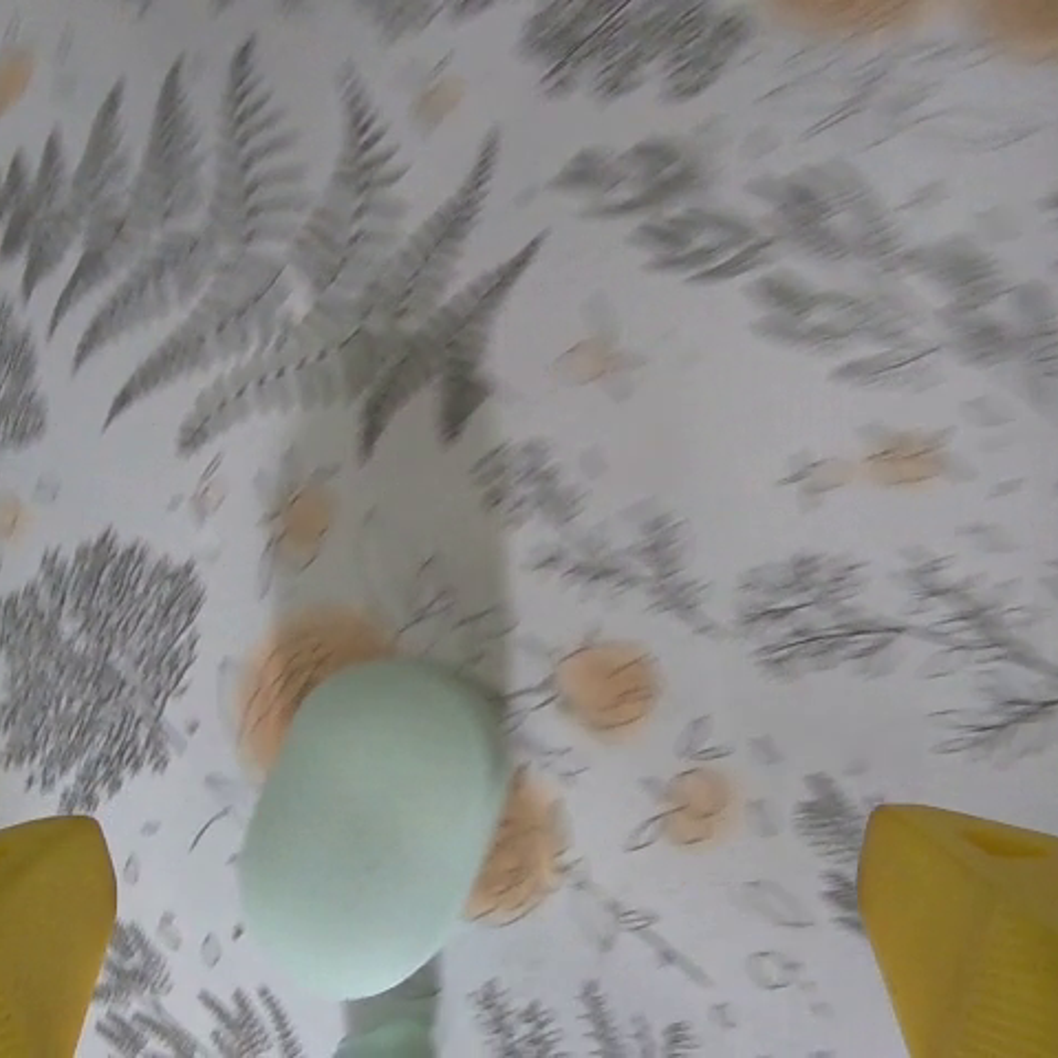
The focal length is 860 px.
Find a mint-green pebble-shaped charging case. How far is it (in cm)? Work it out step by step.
Pixel: (373, 823)
Opposite edges: (322, 995), (424, 660)
Span in pixels = sqrt((424 - 322)^2 + (995 - 660)^2) = 350 px
True span: about 6.0 cm
Depth = focal length * true span / span in pixels = 860 * 6.0 / 350 = 14.7 cm
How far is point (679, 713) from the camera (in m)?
0.163
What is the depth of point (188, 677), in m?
0.189
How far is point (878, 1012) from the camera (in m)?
0.147
